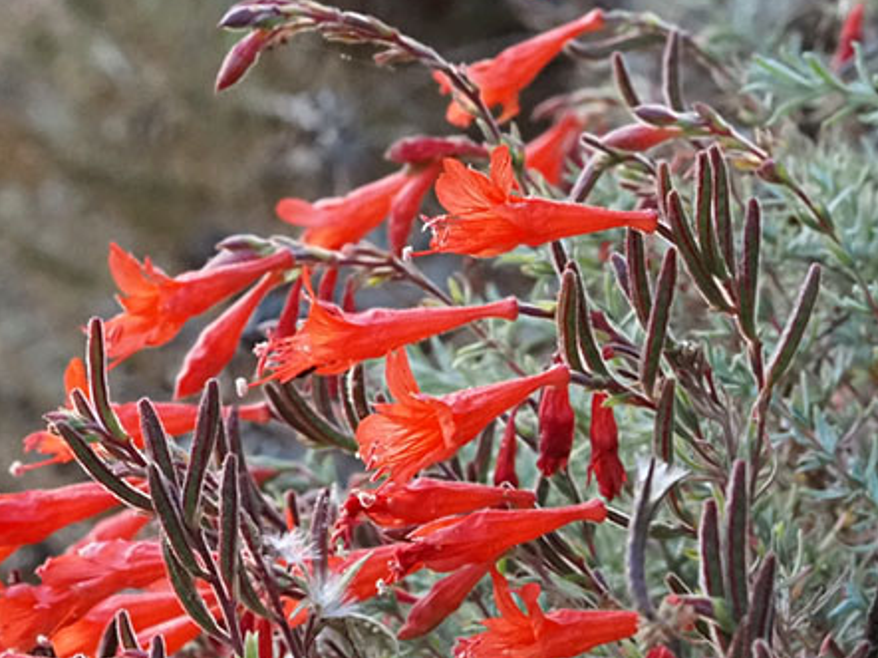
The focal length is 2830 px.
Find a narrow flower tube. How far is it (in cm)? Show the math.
Location: (364, 334)
Edges: (259, 358), (515, 301)
Span in pixels = sqrt((515 - 259)^2 + (358 - 301)^2) = 262 px
Physical span ≈ 3.4 cm
Depth = focal length * physical span / span in pixels = 2830 * 3.4 / 262 = 36.7 cm
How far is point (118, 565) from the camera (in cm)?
38.7
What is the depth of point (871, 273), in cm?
41.9
